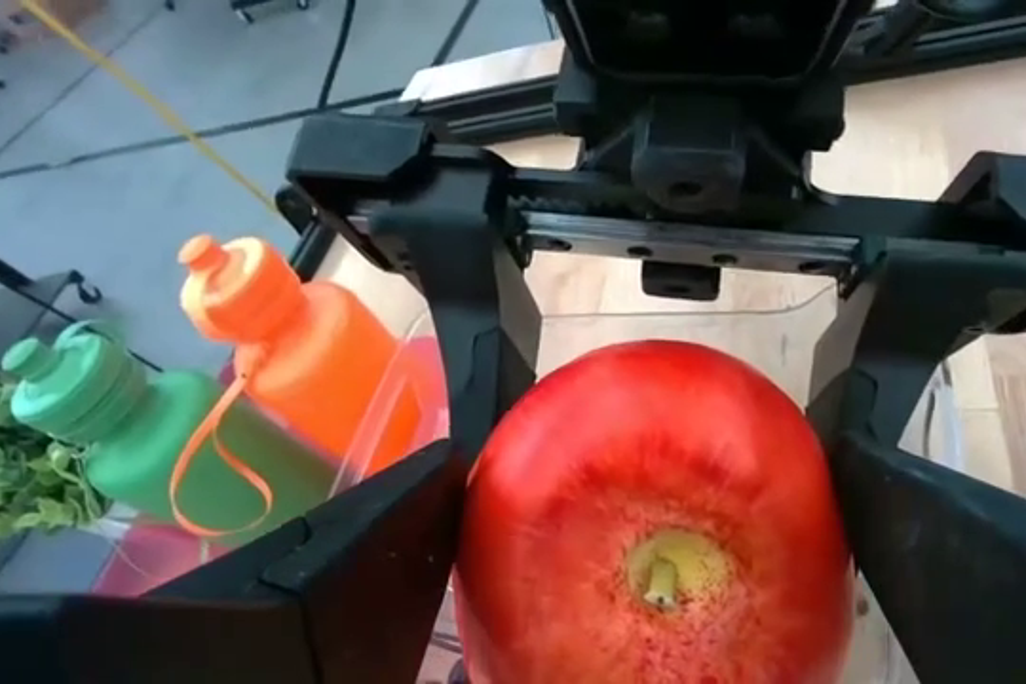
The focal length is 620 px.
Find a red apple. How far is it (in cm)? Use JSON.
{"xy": [654, 570], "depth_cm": 8.9}
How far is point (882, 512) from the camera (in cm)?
9.0
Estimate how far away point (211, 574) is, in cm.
6.1
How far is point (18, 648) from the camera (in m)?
0.035
